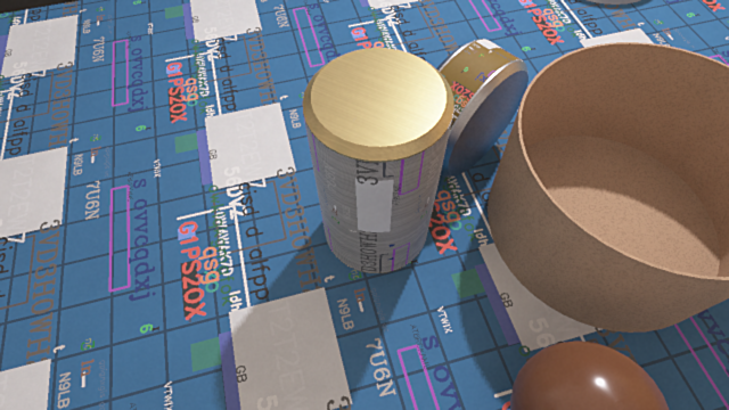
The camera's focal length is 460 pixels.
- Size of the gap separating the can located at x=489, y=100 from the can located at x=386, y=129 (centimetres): 1.0 cm
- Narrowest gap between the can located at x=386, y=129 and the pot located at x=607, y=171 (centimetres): 3.9 cm
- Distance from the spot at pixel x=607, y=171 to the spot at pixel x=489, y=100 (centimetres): 11.9 cm
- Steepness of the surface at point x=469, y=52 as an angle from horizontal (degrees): 1 degree
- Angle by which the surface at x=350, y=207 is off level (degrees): 90 degrees
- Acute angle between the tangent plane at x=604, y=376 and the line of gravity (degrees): 67 degrees
